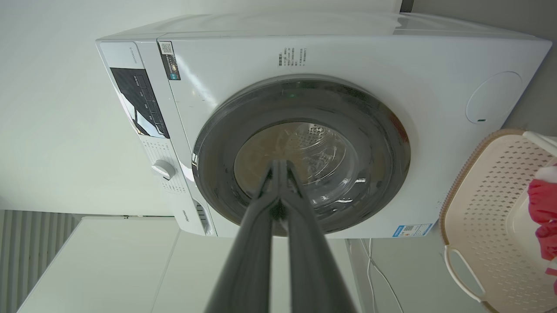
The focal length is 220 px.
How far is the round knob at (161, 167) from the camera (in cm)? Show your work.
Physical span ≈ 5.2 cm
Edges: (156, 161), (171, 177)
Apparent span = √((171 - 156)² + (177 - 161)²) = 22 px
Distance = focal length · physical span / apparent span = 220 · 5.2 / 22 = 52.0 cm
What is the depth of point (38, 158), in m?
1.428
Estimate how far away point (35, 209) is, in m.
1.822
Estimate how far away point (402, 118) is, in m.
0.438
